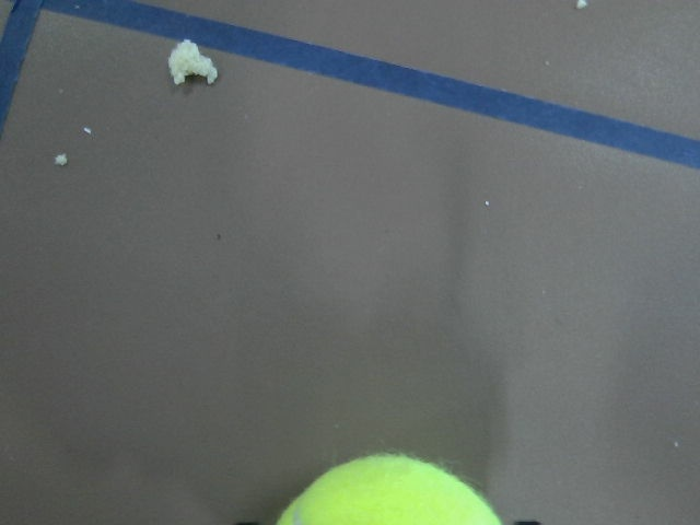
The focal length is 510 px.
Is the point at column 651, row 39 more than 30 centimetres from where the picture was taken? no
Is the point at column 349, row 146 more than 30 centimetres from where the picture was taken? no
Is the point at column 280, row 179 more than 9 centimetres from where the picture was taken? yes
